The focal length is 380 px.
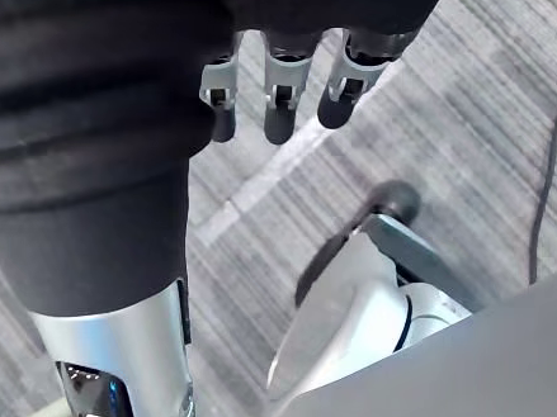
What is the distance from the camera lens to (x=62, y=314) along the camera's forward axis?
2.22 inches

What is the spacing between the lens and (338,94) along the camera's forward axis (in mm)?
146

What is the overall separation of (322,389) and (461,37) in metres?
0.463

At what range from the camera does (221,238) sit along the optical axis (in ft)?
1.634

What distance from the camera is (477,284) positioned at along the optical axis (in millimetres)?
473

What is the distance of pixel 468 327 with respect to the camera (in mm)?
121

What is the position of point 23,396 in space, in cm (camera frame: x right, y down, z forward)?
(-39.5, 29.2, 53.2)

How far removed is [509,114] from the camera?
0.474 m

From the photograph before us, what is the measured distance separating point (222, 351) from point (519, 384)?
451 mm

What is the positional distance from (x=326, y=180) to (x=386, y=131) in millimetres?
87

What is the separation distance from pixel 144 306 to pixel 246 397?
0.495 m

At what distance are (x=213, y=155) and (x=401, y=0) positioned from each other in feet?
1.444

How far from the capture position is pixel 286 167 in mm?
489

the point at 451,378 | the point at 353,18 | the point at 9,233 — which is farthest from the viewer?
the point at 451,378

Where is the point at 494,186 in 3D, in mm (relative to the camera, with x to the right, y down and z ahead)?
(237, -23, 474)

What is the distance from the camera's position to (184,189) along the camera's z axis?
0.200ft

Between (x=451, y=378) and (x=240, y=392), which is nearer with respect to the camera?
(x=451, y=378)

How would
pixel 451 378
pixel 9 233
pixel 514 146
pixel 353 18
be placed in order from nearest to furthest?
pixel 9 233 < pixel 353 18 < pixel 451 378 < pixel 514 146

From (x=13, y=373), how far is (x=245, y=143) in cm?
50.3

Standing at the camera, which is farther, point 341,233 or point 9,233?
point 341,233

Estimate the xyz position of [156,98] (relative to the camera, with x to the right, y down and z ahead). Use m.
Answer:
(-0.016, -0.014, 0.049)

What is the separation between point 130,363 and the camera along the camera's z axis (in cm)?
6.2

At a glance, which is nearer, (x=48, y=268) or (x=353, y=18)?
(x=48, y=268)
